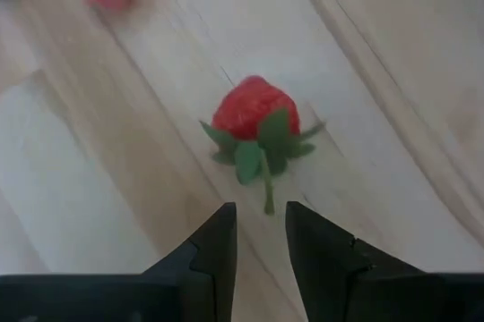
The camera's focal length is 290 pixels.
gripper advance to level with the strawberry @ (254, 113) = 0.010 m
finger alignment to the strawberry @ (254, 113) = left by 0.003 m, up by 0.035 m
